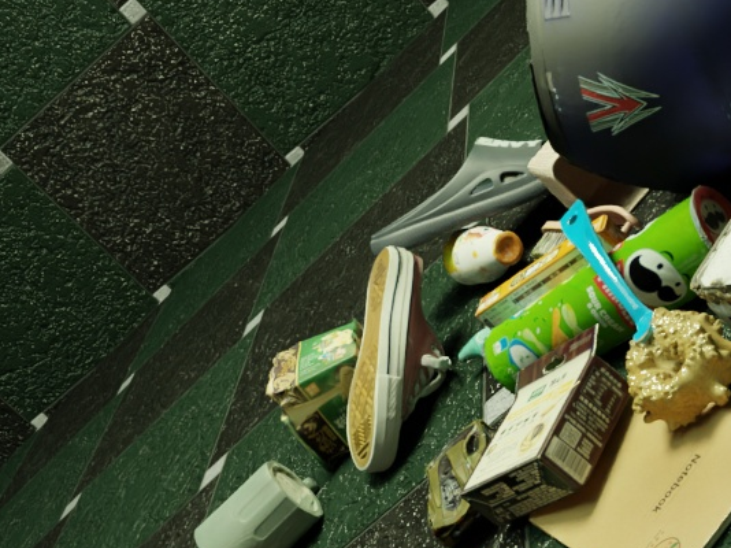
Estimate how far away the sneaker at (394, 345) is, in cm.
126.2
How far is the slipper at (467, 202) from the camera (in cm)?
136.1
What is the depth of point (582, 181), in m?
1.187
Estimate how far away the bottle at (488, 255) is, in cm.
133.8
